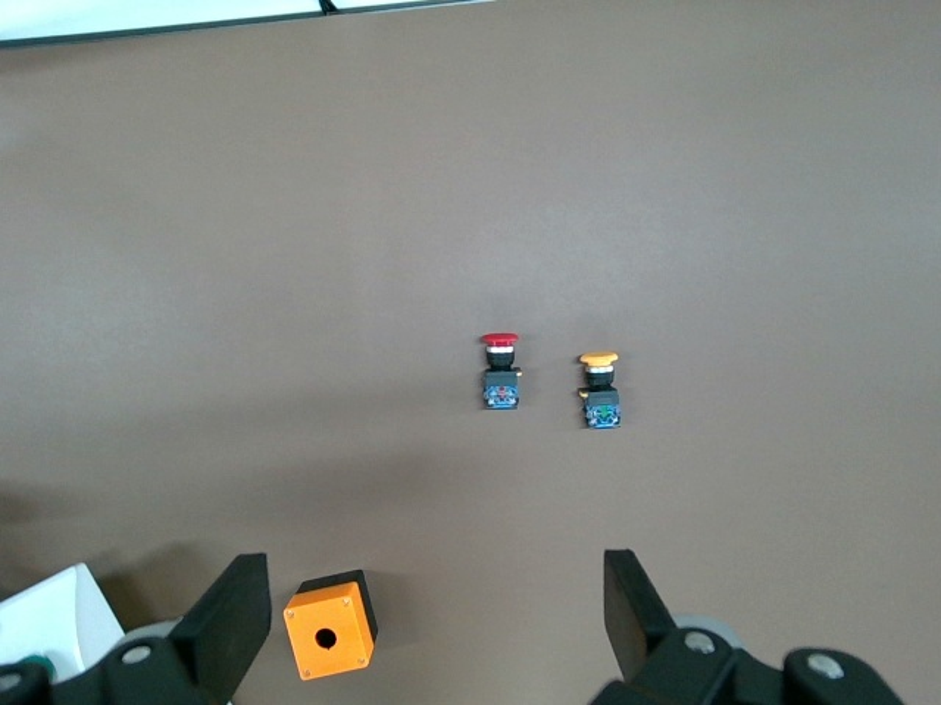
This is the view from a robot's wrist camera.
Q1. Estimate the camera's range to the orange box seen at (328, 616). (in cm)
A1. 57.2

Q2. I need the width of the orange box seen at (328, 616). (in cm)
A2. 8.9

